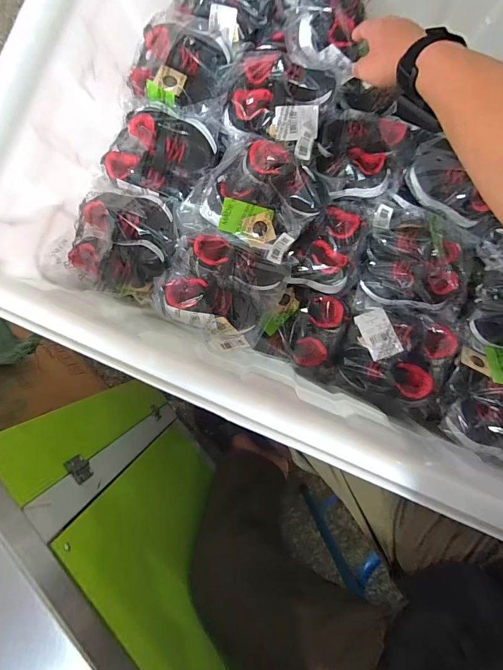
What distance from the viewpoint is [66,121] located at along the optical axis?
0.51 meters

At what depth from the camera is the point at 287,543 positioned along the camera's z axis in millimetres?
1071

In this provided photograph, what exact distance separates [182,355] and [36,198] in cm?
33.5

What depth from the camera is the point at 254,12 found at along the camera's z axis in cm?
54.0

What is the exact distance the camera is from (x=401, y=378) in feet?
1.98

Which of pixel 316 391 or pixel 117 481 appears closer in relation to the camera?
pixel 316 391

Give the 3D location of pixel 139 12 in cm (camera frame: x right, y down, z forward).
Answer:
(-18.6, -54.0, 54.0)

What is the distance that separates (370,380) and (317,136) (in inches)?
16.65

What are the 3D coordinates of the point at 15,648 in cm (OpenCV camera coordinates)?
(-23.5, 30.9, 39.0)

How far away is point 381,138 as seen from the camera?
560mm

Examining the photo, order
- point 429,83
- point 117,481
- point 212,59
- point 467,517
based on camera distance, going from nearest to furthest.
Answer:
point 429,83 < point 467,517 < point 212,59 < point 117,481

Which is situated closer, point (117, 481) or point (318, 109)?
point (318, 109)

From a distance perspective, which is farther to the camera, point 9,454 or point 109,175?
point 109,175

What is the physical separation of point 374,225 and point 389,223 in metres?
0.03

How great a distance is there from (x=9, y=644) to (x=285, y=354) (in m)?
0.47

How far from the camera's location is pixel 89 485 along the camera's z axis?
570mm

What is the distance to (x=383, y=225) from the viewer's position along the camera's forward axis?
58.8 cm

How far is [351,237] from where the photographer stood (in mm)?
567

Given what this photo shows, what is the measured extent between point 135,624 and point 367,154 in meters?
0.74

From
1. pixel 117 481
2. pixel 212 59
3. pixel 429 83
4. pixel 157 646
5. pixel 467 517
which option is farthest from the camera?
pixel 117 481

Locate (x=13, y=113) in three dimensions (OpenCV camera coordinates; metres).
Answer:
(-0.319, -0.300, 0.447)

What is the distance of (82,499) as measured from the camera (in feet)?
1.77

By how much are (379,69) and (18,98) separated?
46.7cm
